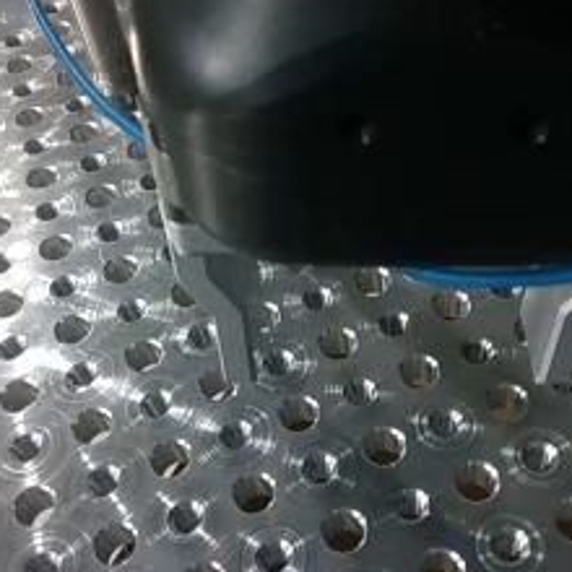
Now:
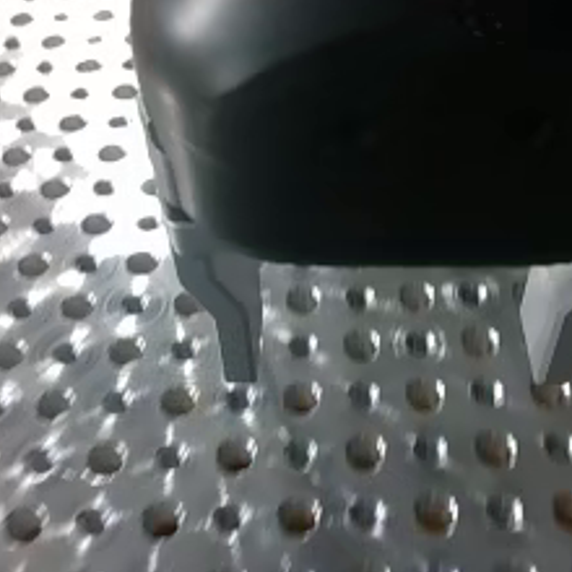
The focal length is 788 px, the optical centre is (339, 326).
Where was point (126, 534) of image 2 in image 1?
out of view
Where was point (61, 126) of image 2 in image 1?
out of view
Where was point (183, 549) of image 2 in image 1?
out of view
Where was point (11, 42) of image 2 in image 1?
out of view
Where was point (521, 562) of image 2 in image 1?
out of view
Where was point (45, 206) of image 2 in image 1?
out of view
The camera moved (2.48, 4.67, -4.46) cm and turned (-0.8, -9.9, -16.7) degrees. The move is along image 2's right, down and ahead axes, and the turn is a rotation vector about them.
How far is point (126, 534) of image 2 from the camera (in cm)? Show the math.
Match in image 1: out of view, so can't triangulate
Depth by eye ≈ 16.3 cm
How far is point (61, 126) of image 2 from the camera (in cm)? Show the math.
Match in image 1: out of view, so can't triangulate
Depth by eye ≈ 24.3 cm
